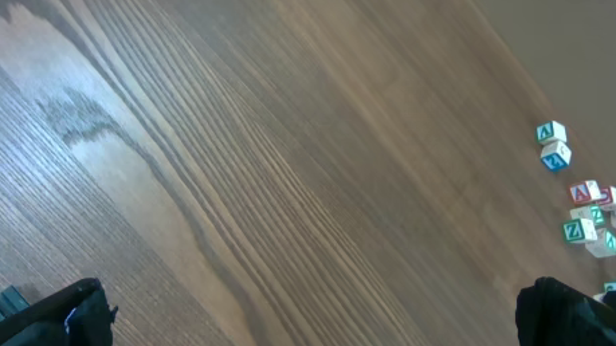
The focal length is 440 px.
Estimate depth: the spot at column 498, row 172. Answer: 59.8 cm.
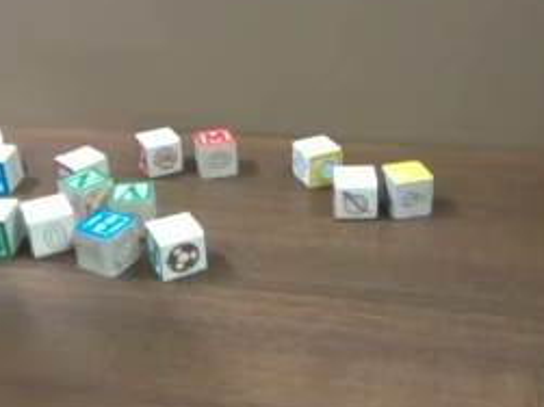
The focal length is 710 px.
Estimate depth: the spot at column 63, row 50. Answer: 64.5 cm.
